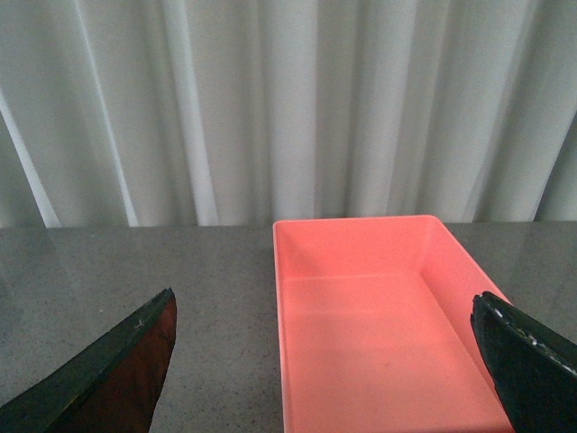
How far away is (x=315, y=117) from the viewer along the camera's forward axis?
606mm

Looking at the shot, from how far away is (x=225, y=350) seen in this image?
1.455ft

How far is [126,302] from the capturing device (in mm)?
518

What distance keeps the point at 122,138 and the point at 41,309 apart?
29.5 centimetres

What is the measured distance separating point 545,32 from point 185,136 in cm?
61.1

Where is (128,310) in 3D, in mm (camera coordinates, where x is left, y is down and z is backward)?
(226, 126, -504)

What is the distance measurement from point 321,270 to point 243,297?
4.93 inches

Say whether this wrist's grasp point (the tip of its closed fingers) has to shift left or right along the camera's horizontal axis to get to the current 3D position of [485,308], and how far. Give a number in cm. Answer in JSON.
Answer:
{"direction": "right", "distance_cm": 4.5}

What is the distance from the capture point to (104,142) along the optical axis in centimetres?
64.2

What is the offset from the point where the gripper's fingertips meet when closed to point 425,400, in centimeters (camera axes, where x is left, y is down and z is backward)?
(-14.0, 17.0, -28.3)

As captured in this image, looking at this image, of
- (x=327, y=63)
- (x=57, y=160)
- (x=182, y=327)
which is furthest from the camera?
(x=57, y=160)

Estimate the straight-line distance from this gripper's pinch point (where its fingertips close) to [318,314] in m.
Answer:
0.407

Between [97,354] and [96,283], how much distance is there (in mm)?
552

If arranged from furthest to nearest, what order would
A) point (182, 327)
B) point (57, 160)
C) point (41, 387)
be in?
point (57, 160) > point (182, 327) > point (41, 387)

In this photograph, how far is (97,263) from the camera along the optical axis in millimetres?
596

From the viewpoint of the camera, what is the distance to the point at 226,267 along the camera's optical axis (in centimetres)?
58.6

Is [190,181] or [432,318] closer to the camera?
[432,318]

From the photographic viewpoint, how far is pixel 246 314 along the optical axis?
19.51 inches

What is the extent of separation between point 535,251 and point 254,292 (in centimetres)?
49.4

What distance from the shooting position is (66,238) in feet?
2.177

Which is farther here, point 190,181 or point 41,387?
point 190,181

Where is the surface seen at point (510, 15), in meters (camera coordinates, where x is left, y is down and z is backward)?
(-0.324, -0.300, -0.518)

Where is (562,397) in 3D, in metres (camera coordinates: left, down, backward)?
(-0.055, 0.035, -0.071)

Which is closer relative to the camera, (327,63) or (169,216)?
(327,63)

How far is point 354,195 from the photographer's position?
2.314ft

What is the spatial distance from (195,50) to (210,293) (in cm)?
36.6

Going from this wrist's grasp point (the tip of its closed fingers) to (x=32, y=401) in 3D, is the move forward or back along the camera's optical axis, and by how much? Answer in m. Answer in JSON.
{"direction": "back", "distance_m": 0.039}
